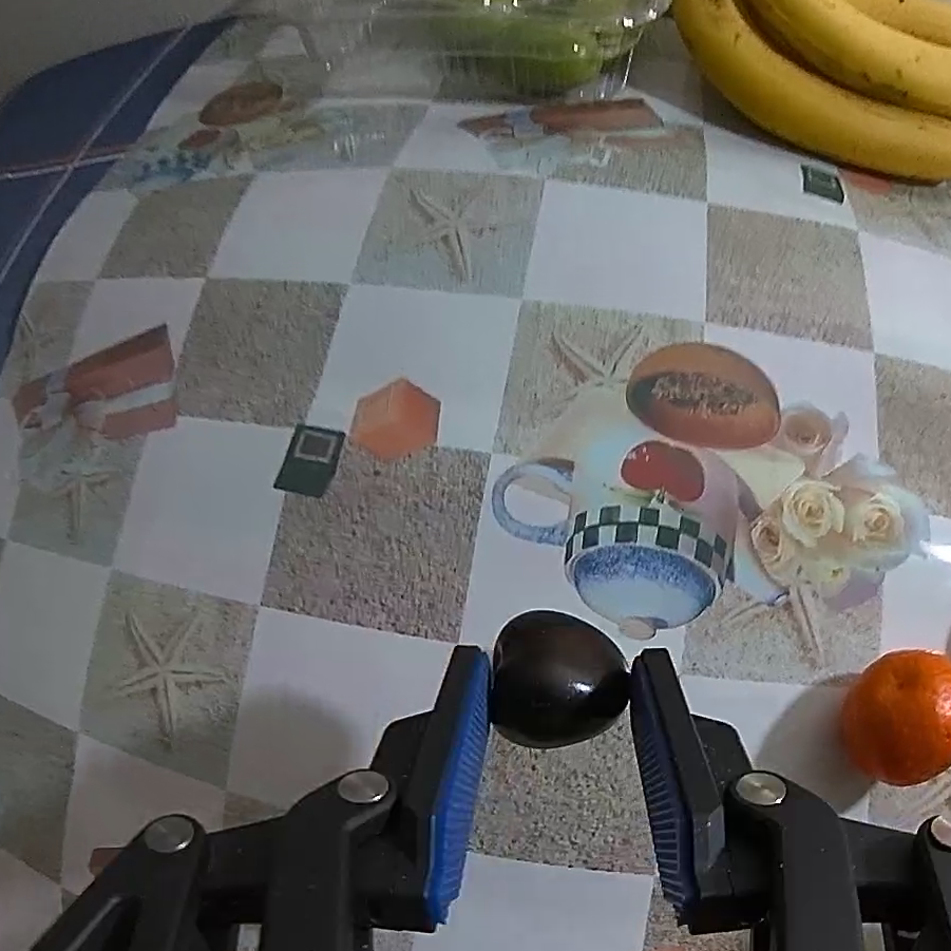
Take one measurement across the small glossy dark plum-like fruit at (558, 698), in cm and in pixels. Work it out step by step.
Real size ≈ 2.7 cm
Endpoints: (554, 748), (567, 614)
Size in pixels = √((567 - 554)² + (748 - 614)²) = 135 px
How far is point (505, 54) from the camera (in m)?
0.25
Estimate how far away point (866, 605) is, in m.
0.19
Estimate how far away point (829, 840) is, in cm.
6.7
